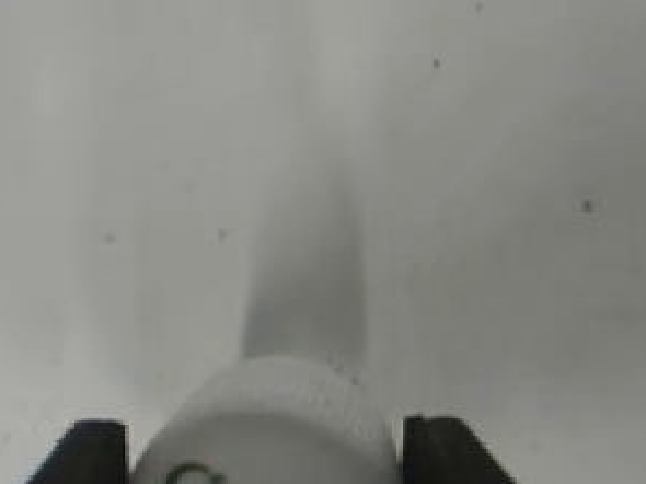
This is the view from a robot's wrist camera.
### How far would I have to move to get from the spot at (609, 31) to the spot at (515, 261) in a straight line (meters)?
0.028m

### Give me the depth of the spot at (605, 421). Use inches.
5.2in

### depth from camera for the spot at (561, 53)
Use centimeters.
12.2cm

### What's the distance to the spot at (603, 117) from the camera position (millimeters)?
124mm

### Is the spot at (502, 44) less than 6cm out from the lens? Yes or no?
no

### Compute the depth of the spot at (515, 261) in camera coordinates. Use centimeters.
12.9cm

